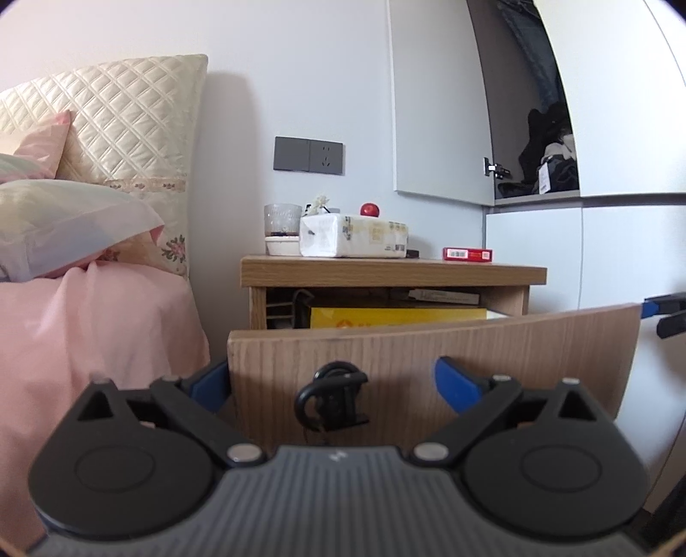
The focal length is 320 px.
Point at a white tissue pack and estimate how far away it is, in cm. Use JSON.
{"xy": [329, 235], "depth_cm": 39.4}
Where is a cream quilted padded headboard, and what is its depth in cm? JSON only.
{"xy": [134, 111], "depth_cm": 46.1}
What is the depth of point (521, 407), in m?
0.083
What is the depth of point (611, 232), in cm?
49.5
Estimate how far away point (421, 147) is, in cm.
79.1
